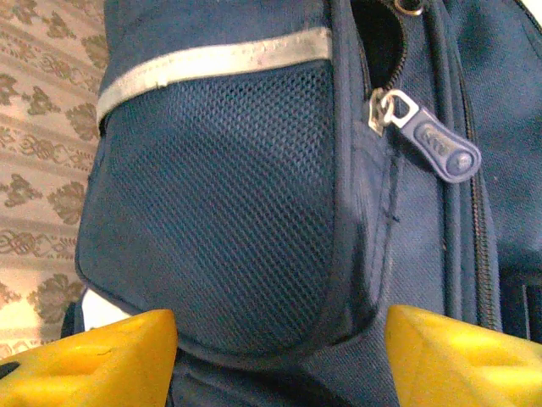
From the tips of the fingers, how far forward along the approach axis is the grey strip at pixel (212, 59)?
49 millimeters or so.
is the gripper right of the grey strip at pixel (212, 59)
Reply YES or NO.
YES
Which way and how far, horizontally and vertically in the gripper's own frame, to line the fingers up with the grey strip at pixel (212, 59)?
Move the gripper 22 millimeters to the left and 67 millimeters up.
